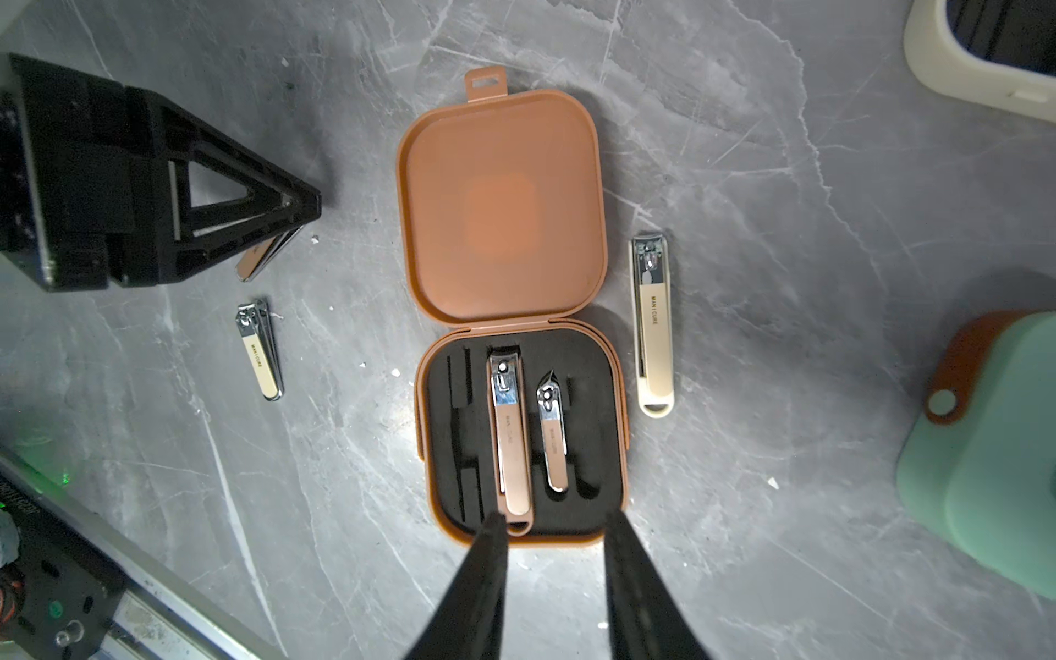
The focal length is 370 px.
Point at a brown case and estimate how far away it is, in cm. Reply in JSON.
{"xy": [496, 161], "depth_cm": 18.7}
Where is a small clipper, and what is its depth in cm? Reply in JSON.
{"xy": [650, 276], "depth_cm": 18.8}
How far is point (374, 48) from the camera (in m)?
0.22
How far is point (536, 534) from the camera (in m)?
0.19
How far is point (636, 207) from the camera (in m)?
0.20
